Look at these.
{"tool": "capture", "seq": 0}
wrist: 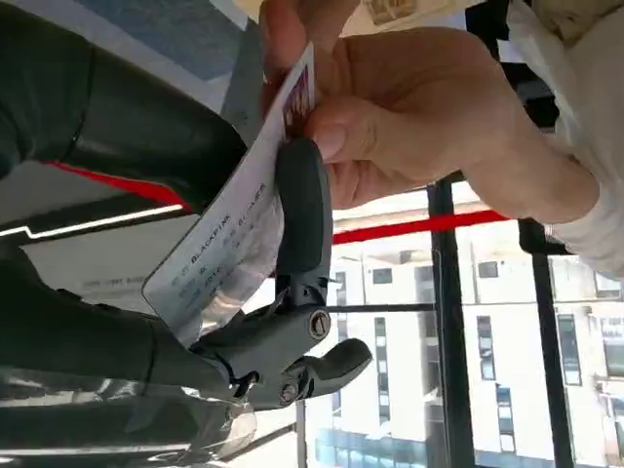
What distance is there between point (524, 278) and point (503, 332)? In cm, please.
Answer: 43cm
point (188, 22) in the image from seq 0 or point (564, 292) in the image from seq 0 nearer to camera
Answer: Point (188, 22) in the image from seq 0
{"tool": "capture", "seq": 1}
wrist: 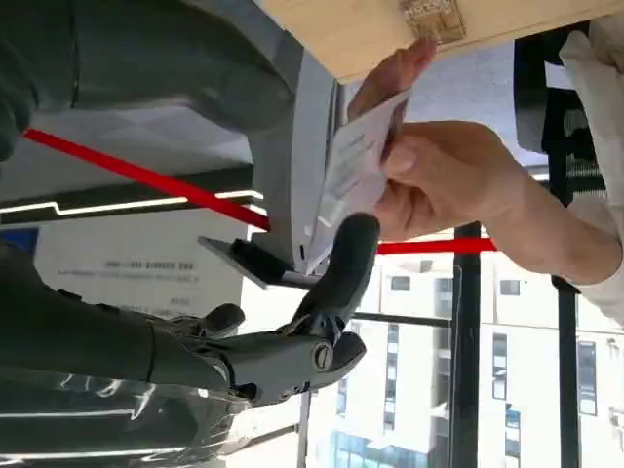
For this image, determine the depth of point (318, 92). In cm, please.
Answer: 145cm
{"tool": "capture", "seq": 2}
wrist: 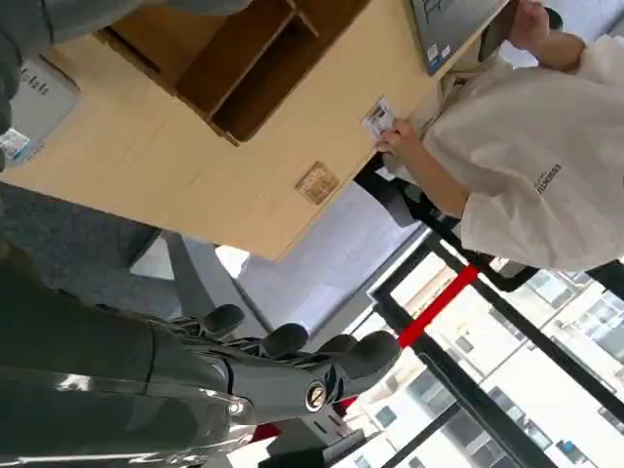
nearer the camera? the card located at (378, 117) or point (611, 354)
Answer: The card located at (378, 117)
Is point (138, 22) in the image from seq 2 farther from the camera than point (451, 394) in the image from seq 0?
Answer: No
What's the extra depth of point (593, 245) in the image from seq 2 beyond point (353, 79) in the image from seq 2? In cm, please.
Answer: 36cm
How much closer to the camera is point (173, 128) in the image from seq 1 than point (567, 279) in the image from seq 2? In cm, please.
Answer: 43cm
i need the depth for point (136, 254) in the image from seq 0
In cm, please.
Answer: 373cm
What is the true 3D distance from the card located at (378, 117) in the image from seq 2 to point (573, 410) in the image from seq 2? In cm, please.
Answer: 322cm
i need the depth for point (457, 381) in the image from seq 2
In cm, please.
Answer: 334cm
